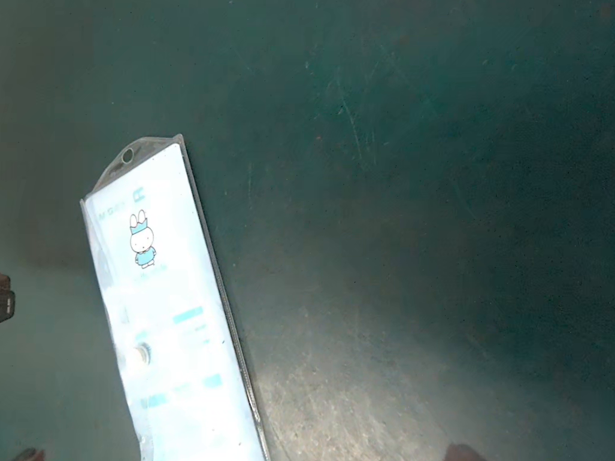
Estimate how far from the lens the point at (x=459, y=130) is.
Approx. 191 mm

What is the Euclidean distance between the point at (x=459, y=130) and the point at (x=446, y=52)?
Approx. 34 mm

Please report the distance between the lens and the point at (x=446, y=52).
Approx. 196 mm

Please tell me the depth of the point at (x=344, y=14) as seen from the camera.
Approx. 215 mm

Estimate the camera's range to the point at (x=448, y=29).
Approx. 197 mm

